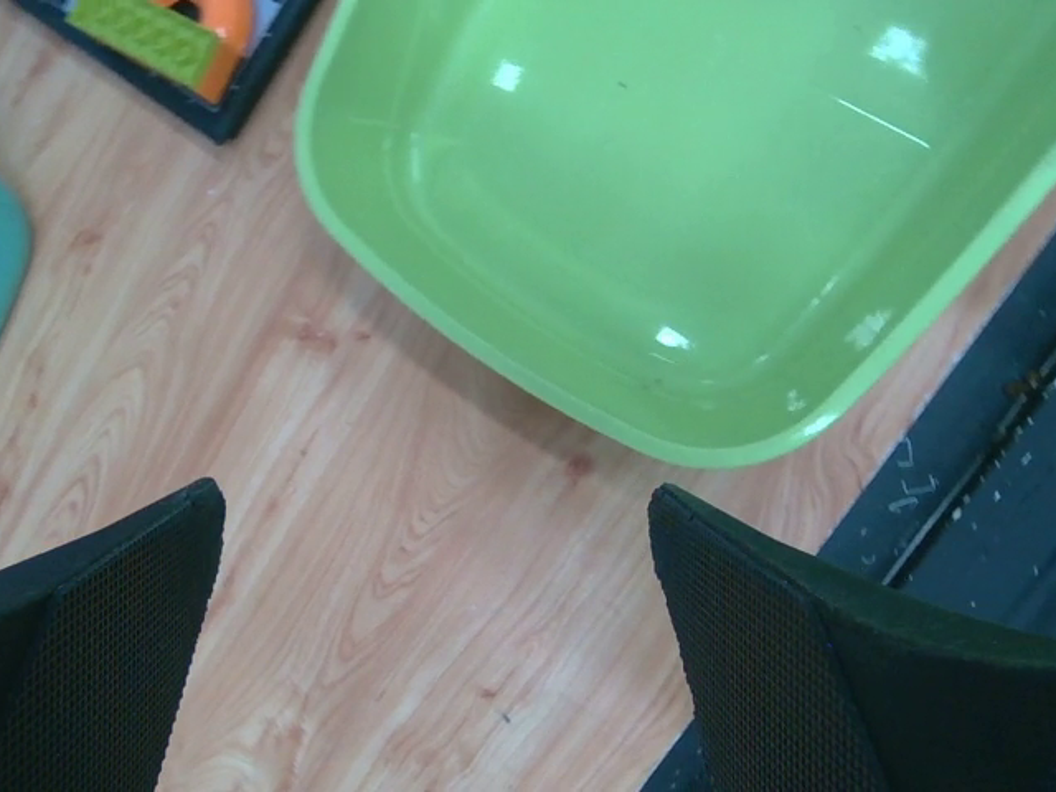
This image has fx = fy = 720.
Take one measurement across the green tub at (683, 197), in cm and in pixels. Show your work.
True size ≈ 25.9 cm
Opposite edges: (332, 233), (1010, 233)
Size in the image = 1010 − 332 = 678 px
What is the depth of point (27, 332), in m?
0.48
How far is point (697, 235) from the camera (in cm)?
35.3
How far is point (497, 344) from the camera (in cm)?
31.5
